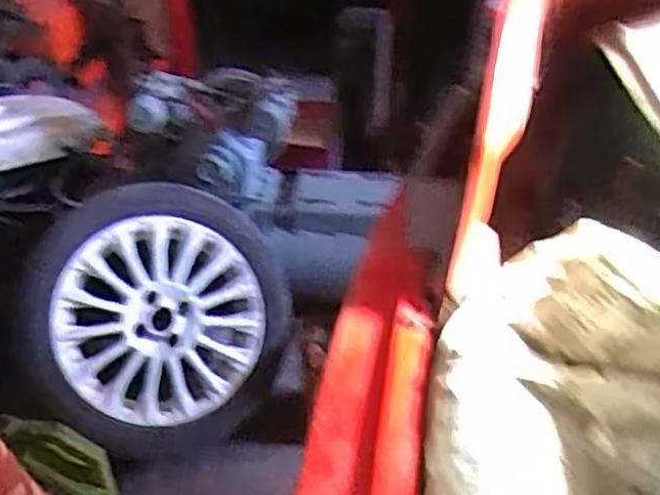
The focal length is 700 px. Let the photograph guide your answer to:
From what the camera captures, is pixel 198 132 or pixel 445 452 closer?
pixel 445 452

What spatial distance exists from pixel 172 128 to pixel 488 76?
3.938ft

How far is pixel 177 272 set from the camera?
154.5 centimetres

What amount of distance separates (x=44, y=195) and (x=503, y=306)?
153.7 centimetres

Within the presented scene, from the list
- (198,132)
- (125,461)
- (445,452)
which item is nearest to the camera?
(445,452)

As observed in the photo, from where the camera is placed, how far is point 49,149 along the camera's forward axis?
180.6cm

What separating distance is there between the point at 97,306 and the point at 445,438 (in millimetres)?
1105

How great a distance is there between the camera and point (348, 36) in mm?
2763

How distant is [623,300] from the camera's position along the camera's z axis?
666 mm

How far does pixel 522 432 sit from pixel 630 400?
0.134 metres

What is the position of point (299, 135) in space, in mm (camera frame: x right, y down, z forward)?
(-108, -395, 2476)

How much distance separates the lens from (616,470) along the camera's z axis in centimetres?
57.3

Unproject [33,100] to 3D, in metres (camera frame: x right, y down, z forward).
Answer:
(-0.889, -0.439, 2.051)

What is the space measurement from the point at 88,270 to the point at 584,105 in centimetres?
104.0

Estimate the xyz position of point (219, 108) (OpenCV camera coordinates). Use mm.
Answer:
(-264, -334, 1667)

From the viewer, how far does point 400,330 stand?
2.134 feet

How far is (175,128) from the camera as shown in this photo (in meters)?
1.678

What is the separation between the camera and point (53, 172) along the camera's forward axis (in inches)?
72.19

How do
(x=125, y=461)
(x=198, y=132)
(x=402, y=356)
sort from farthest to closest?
(x=198, y=132), (x=125, y=461), (x=402, y=356)

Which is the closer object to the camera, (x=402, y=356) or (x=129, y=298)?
(x=402, y=356)

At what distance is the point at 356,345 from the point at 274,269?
93.9 cm

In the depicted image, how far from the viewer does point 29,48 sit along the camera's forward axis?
2.413 m

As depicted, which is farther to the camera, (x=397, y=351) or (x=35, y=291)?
(x=35, y=291)
